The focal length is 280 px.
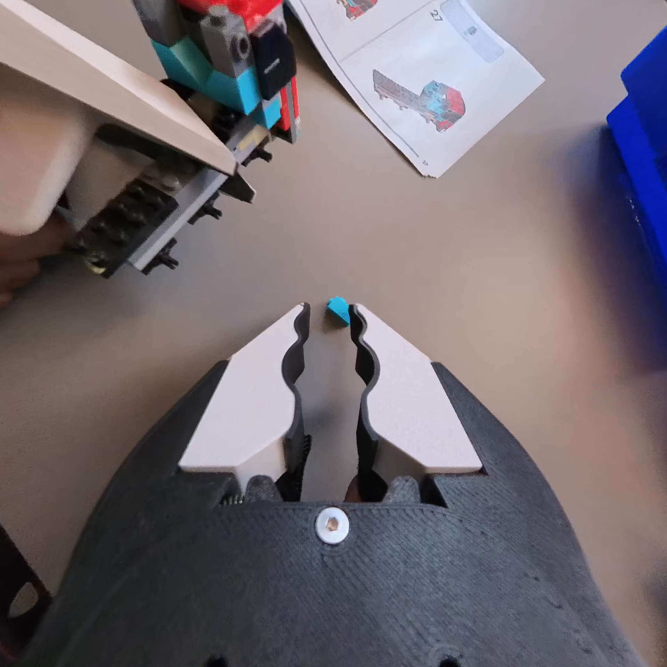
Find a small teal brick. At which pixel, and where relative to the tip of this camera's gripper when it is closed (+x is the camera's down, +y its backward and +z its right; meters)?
[338,312], offset (0.003, -0.006, 0.004)

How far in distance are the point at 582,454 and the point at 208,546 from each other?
212mm

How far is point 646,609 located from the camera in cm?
15.8

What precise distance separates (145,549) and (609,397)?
0.796ft

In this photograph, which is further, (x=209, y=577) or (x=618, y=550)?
(x=618, y=550)

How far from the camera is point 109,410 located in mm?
143

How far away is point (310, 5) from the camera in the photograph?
176mm

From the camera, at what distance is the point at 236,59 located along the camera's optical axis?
77 mm

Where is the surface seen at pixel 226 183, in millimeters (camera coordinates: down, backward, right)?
(-61, -114, -44)

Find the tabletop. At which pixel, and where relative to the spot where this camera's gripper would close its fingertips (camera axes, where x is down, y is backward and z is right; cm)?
(361, 231), offset (-4.9, -2.2, 1.9)

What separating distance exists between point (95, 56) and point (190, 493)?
0.366 ft

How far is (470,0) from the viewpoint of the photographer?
21.2cm

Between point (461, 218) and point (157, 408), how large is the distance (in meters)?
0.213

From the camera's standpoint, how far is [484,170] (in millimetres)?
191

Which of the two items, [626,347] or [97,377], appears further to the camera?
[626,347]

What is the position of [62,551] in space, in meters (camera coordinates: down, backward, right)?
(0.102, -0.131, -0.127)

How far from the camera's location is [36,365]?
14.2cm

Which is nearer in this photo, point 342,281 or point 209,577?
point 209,577

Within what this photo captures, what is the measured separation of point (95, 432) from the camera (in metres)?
0.141

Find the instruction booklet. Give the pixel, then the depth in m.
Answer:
(426, 83), 0.196 m

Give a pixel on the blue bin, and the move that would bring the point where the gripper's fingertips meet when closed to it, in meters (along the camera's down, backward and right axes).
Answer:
(642,151), offset (-0.106, -0.032, 0.206)
